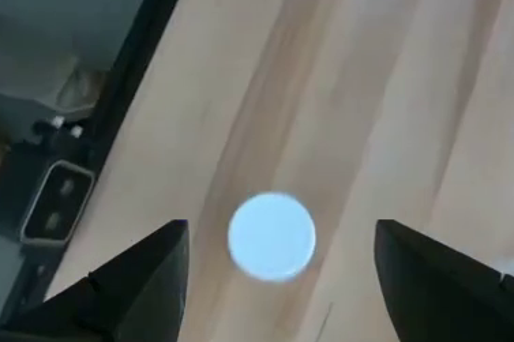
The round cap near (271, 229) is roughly 0.04 m across.
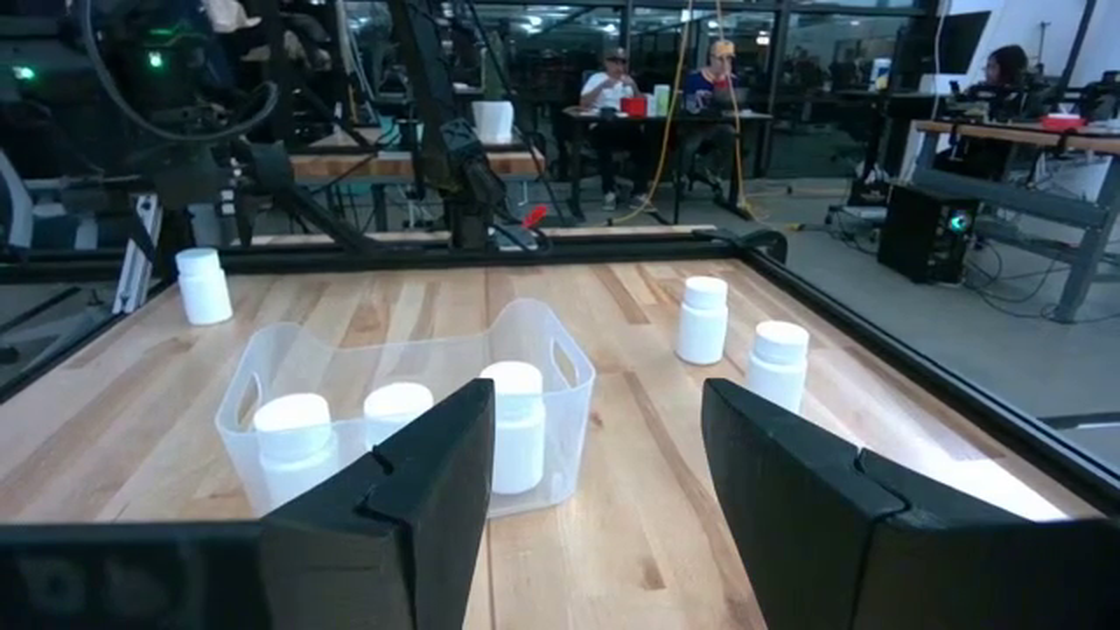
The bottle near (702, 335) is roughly 0.04 m across.
